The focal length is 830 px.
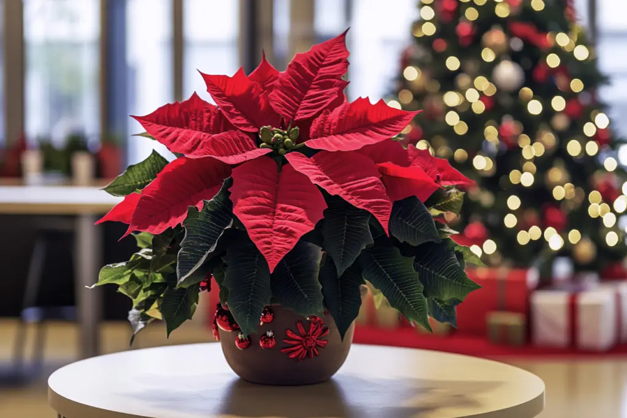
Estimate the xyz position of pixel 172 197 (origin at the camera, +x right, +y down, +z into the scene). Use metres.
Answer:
(-0.16, -0.01, 0.91)

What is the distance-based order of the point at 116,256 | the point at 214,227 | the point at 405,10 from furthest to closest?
the point at 405,10 → the point at 116,256 → the point at 214,227

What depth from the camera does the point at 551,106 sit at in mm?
4473

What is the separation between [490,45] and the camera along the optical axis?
179 inches

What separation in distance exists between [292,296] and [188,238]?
0.13 m

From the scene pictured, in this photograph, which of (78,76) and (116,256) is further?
(78,76)

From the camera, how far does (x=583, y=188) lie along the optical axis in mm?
4488

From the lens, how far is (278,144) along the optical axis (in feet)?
3.12

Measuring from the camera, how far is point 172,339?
4.46 meters

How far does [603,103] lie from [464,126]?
78cm

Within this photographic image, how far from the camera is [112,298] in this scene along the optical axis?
4.92 meters

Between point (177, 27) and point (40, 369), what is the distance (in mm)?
4224

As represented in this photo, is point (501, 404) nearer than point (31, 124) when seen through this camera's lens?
Yes

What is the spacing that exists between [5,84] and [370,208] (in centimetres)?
703

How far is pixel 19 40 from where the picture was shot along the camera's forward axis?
7.29 meters

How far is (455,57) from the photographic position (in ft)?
15.1

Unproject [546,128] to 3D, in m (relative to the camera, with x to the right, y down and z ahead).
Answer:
(1.26, -0.43, 4.47)

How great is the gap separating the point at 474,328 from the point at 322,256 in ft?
11.3

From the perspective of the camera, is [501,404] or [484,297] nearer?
[501,404]

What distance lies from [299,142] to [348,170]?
0.33ft

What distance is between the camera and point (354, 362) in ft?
3.91

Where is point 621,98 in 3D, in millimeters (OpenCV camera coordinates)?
(2639, -949, 7098)

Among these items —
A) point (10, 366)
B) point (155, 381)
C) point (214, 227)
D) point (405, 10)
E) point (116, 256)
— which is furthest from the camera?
point (405, 10)
